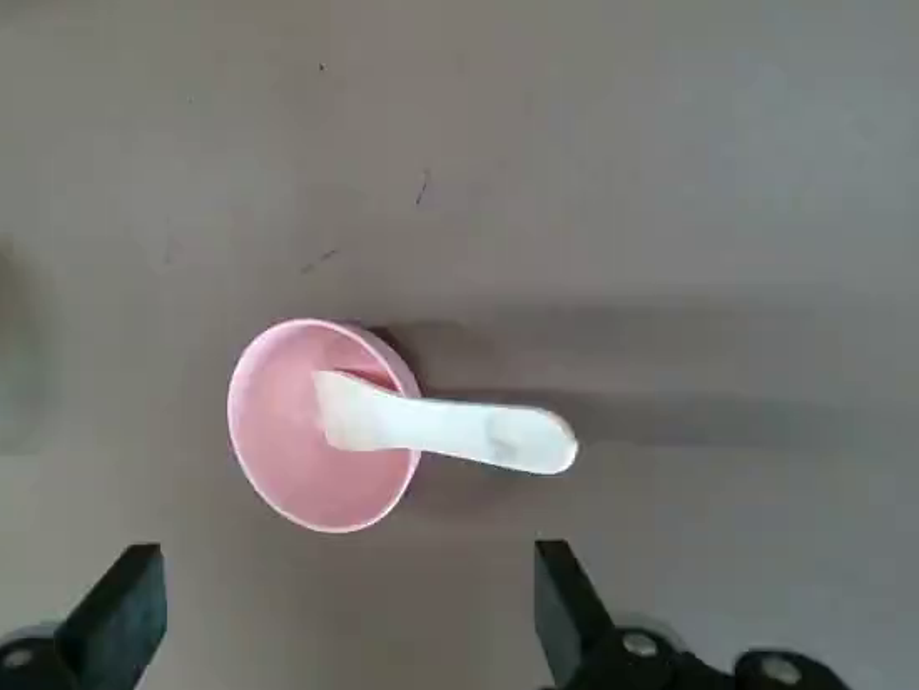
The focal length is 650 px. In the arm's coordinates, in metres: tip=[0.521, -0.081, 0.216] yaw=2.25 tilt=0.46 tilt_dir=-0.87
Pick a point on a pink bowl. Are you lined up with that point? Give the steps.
Pink bowl: at (326, 488)
Going straight down, the gripper lands at: (501, 421)
Gap right in the picture ≈ -0.123 m
Gap up in the picture ≈ -0.071 m
Picture right, in the arm's axes = (cos(yaw), sin(yaw)) = (cos(2.25), sin(2.25)) = (-0.628, 0.778)
Picture up, in the arm's axes = (-sin(yaw), cos(yaw)) = (-0.778, -0.628)
Move = gap right × picture right + gap up × picture up = -0.123 × (-0.628, 0.778) + (-0.071) × (-0.778, -0.628) = (0.132, -0.051) m
Target = tip + move = (0.521, -0.081) + (0.132, -0.051) = (0.653, -0.132) m
Distance to move = √(0.132² + (-0.051)²) = 0.142 m
Lined up (within 0.02 m)? 0.142 ≥ 0.02, so no
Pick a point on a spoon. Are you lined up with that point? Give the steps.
Spoon: at (366, 416)
Going straight down, the gripper lands at: (501, 421)
Gap right in the picture ≈ -0.093 m
Gap up in the picture ≈ -0.023 m
Picture right, in the arm's axes = (cos(yaw), sin(yaw)) = (cos(2.25), sin(2.25)) = (-0.628, 0.778)
Picture up, in the arm's axes = (-sin(yaw), cos(yaw)) = (-0.778, -0.628)
Move = gap right × picture right + gap up × picture up = -0.093 × (-0.628, 0.778) + (-0.023) × (-0.778, -0.628) = (0.076, -0.058) m
Target = tip + move = (0.521, -0.081) + (0.076, -0.058) = (0.597, -0.139) m
Distance to move = √(0.076² + (-0.058)²) = 0.096 m
Lined up (within 0.02 m)? 0.096 ≥ 0.02, so no
